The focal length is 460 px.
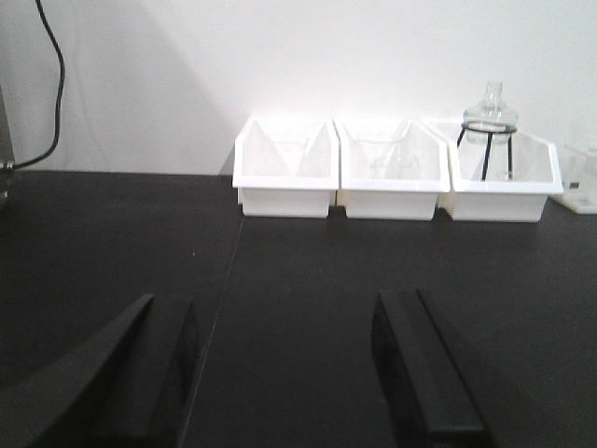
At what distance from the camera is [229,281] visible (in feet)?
1.696

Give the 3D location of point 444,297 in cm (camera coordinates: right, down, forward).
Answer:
(16.8, 9.8, 49.5)

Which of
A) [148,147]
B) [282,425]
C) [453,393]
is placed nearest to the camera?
[453,393]

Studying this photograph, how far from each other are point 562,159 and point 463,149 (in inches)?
9.20

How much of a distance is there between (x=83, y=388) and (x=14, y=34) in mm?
909

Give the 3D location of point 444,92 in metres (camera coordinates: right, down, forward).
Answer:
(0.282, -0.201, 0.830)

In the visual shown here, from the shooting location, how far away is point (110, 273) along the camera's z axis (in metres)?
0.530

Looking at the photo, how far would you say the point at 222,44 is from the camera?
2.638ft

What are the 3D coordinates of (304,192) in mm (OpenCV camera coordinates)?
(26, -18, 677)

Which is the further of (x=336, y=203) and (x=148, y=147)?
(x=148, y=147)

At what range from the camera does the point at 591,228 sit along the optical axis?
26.62 inches

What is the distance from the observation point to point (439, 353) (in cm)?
9.0

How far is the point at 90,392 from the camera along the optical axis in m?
0.075

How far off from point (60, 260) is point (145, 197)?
0.749 feet

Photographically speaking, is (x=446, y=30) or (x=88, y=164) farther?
(x=88, y=164)

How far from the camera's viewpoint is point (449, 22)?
0.781m

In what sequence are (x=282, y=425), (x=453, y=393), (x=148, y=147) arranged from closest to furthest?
(x=453, y=393) → (x=282, y=425) → (x=148, y=147)

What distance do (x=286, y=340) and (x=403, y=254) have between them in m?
0.230

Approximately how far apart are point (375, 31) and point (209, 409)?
664mm

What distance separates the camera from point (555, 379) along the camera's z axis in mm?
380

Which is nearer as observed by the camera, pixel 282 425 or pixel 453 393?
pixel 453 393

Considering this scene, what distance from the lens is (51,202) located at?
2.422ft

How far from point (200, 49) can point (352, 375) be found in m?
0.629
